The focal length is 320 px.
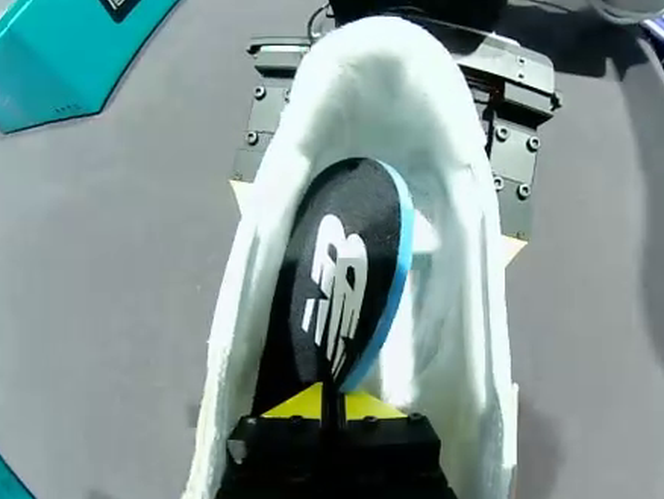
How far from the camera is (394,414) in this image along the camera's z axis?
0.286ft

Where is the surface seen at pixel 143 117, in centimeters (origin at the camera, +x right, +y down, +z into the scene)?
(-15.4, -10.9, 21.3)

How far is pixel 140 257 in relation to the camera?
7.22 inches

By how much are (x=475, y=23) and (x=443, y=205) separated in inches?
3.09

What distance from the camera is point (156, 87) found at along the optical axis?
8.68 inches

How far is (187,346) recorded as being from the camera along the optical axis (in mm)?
167

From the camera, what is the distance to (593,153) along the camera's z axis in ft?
0.560

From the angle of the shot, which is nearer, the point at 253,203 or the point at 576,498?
the point at 253,203

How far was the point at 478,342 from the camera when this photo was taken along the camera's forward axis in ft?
0.245

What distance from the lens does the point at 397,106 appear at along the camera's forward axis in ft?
0.246

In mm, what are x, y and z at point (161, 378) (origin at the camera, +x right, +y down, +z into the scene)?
(-105, 76, 164)

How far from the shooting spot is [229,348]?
0.080 m

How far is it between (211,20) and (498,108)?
0.280m

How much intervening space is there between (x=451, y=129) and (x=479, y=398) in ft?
0.228

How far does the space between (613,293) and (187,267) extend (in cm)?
27.1

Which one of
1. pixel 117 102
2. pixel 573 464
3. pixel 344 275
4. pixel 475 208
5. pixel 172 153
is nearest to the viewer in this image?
pixel 475 208

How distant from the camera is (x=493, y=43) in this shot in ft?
0.307

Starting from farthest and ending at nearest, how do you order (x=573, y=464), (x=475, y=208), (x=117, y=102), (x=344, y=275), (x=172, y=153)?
(x=117, y=102) → (x=172, y=153) → (x=573, y=464) → (x=344, y=275) → (x=475, y=208)

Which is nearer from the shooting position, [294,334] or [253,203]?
[253,203]

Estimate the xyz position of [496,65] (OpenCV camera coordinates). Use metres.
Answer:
(0.060, -0.070, 0.095)

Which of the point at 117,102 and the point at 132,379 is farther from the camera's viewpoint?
the point at 117,102

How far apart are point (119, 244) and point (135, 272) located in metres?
0.027

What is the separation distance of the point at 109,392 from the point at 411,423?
7.87 inches
